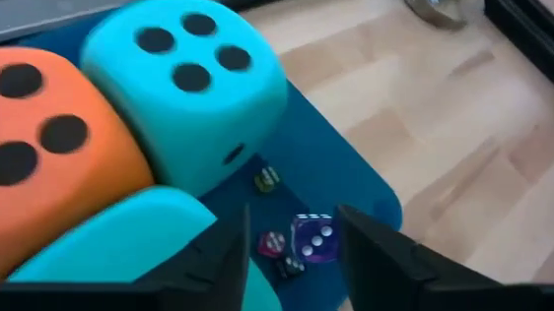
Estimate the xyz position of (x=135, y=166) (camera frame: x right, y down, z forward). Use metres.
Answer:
(-0.058, 0.005, 0.129)

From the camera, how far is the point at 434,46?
34.4 centimetres

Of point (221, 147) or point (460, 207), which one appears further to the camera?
point (460, 207)

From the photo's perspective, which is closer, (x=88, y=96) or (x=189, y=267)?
(x=189, y=267)

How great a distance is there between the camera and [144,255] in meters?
0.106

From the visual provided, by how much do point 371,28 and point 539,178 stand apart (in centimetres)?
21.5

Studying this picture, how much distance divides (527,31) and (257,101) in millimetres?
399

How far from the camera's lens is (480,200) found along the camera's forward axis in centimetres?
27.3

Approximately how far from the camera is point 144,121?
129 mm

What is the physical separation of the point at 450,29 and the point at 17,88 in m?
0.400

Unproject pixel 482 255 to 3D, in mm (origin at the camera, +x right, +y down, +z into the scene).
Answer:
(159, 78, 250)

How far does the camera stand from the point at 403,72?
31.3 cm

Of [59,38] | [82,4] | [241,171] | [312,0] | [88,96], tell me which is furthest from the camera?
[312,0]

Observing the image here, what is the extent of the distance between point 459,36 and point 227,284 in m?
0.402

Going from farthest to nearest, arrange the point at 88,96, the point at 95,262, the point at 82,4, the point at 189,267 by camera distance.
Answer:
the point at 82,4 → the point at 88,96 → the point at 95,262 → the point at 189,267

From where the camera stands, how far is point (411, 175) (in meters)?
0.263

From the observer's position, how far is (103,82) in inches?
5.13

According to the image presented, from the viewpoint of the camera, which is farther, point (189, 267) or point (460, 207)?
point (460, 207)

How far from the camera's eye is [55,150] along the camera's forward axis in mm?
111

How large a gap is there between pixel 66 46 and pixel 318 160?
0.474 feet

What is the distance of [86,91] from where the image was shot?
0.125 metres

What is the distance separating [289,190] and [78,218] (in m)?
0.136

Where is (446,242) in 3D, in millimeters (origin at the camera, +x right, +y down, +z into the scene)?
(128, 66, 245)
